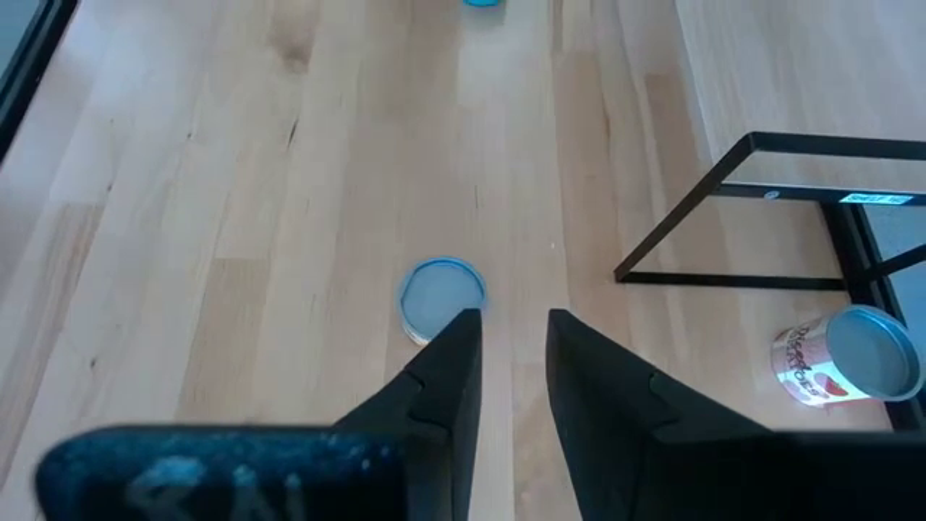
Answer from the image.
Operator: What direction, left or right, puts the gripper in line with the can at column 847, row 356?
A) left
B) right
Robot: B
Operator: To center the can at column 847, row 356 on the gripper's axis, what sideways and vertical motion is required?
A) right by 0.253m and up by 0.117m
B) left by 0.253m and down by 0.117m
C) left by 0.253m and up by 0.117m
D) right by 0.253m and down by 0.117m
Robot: D
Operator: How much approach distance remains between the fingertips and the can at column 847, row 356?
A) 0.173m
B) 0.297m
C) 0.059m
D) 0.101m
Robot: A
